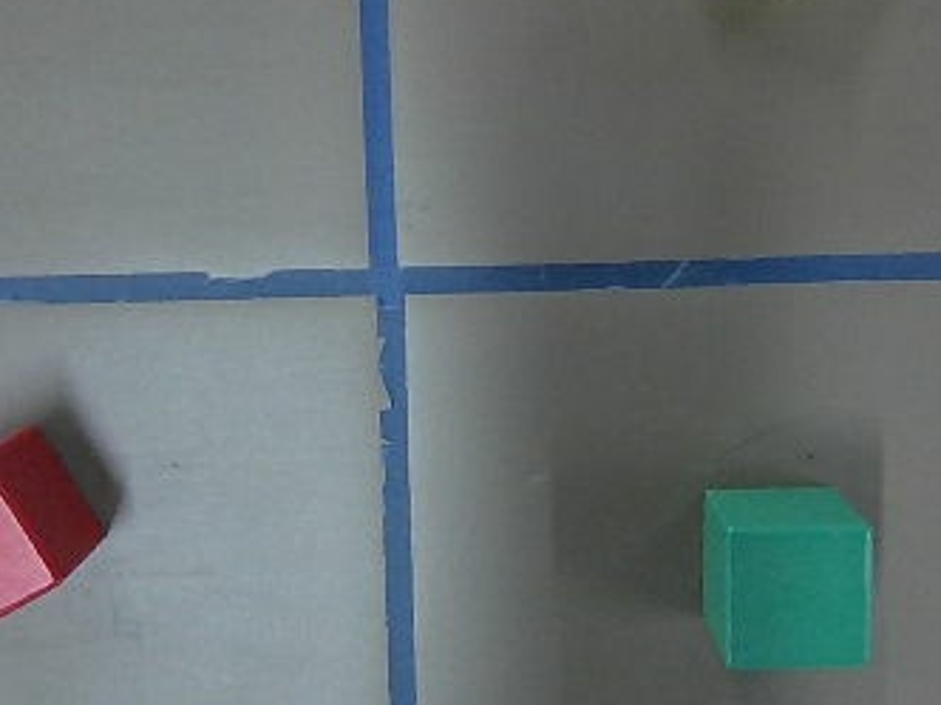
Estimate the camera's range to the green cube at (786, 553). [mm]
Approximately 435 millimetres.
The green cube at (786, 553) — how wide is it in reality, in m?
Approximately 0.057 metres.
